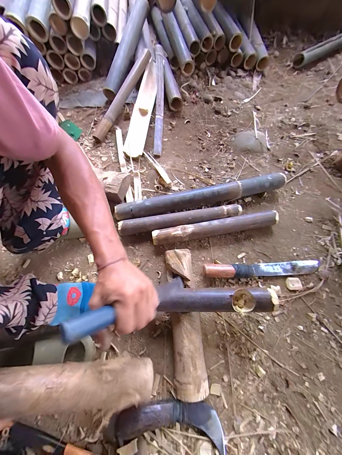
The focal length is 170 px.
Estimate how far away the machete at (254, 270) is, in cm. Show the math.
Opposite edges: (203, 272), (318, 267)
Physical size ≈ 32.6 cm
Size in pixels = √((318 - 203)² + (272 - 267)²) = 115 px
Distance = focal length × physical size / size in pixels = 170 × 32.6 / 115 = 48.2 cm
